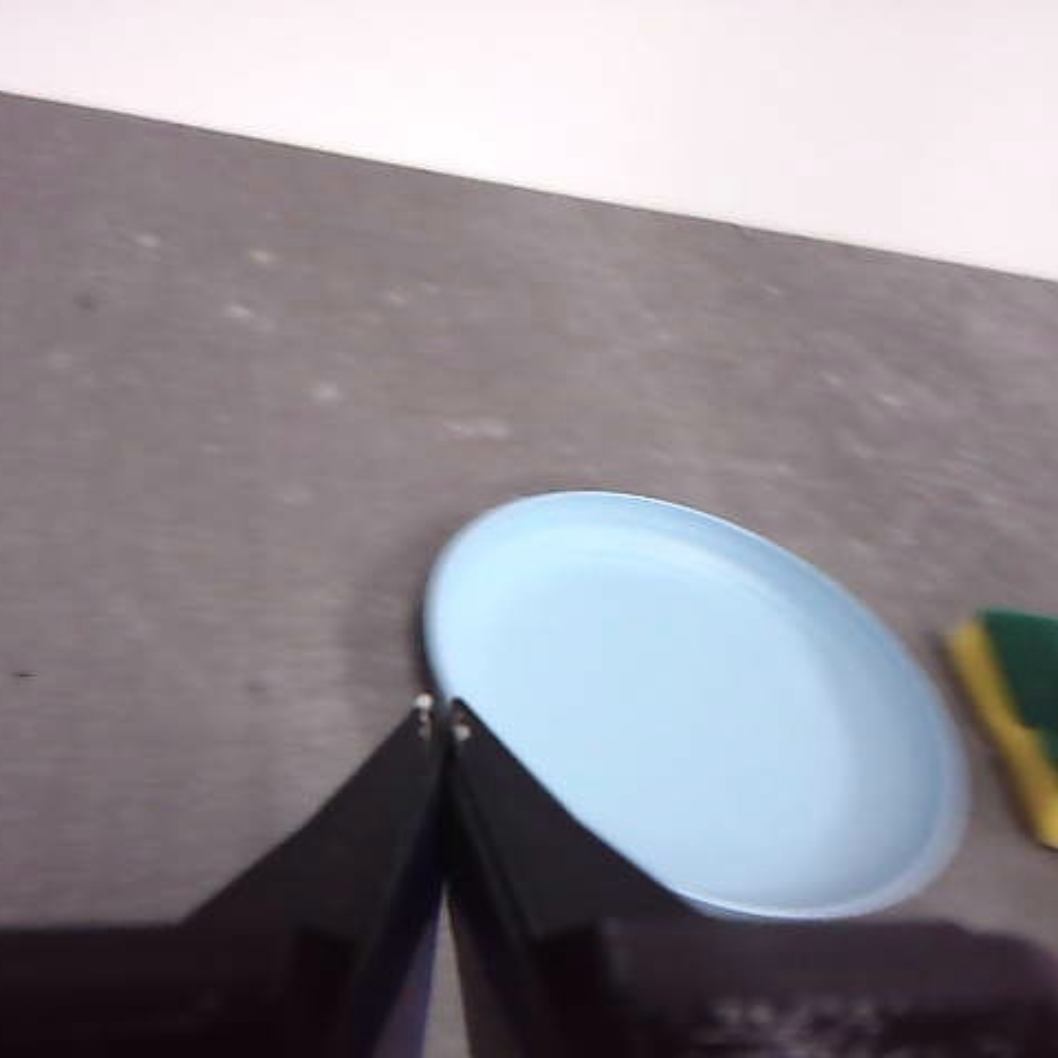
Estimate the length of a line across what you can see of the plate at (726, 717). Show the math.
Physical size: about 20.5 cm
Edges: (473, 522), (933, 875)
Size in pixels = sqrt((933 - 473)^2 + (875 - 522)^2) = 580 px
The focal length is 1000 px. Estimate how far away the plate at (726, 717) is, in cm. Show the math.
Distance = focal length * physical size / size in pixels = 1000 * 20.5 / 580 = 35.3 cm
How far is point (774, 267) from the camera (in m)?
0.818
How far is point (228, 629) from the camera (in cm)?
36.2
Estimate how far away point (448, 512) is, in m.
0.452
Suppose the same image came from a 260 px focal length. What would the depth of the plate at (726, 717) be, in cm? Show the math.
Distance = focal length * physical size / size in pixels = 260 * 20.5 / 580 = 9.2 cm
